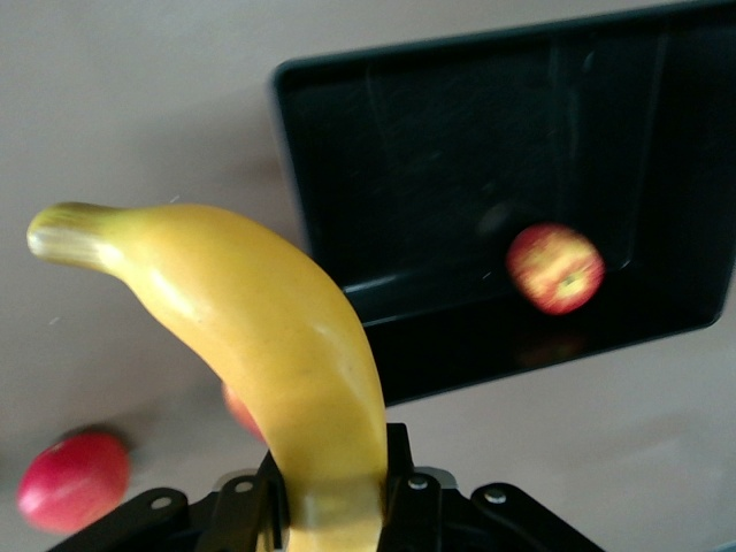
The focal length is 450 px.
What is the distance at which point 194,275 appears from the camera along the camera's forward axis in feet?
0.33

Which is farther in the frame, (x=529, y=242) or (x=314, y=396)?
(x=529, y=242)

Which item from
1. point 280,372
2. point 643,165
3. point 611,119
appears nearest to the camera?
point 280,372

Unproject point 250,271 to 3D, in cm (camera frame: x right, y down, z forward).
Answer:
(-2.8, -0.2, 10.4)

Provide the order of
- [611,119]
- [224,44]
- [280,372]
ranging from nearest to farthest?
1. [280,372]
2. [224,44]
3. [611,119]

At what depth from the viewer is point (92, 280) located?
1.150 ft

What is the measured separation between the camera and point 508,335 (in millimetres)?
384

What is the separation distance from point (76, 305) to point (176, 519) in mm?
319

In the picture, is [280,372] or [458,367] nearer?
[280,372]

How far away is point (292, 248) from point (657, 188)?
0.40m

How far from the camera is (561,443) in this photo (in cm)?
55.9

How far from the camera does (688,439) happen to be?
24.02 inches

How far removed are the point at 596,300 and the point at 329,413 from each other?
37.0 cm

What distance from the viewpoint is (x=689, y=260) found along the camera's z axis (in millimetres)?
379

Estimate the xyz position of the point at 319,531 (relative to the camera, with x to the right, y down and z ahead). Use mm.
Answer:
(-15, 71, 126)

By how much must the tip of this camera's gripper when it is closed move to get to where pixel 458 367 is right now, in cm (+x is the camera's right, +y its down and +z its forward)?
(8.0, 0.8, 19.5)

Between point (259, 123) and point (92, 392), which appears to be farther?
point (92, 392)

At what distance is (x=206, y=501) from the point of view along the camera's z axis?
118 millimetres

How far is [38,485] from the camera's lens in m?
0.36

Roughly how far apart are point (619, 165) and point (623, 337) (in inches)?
6.07

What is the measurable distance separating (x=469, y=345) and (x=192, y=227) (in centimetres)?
30.9

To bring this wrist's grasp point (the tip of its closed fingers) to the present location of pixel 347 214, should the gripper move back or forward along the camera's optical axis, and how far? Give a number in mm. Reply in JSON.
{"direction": "forward", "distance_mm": 203}

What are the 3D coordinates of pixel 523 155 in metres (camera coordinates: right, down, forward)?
(0.128, -0.105, 0.374)

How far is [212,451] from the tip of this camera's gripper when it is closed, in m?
0.35

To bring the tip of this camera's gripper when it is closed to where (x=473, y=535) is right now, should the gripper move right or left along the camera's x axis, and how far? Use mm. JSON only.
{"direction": "right", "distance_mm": 34}

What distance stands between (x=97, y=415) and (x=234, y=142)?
0.935 ft

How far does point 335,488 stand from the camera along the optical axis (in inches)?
4.73
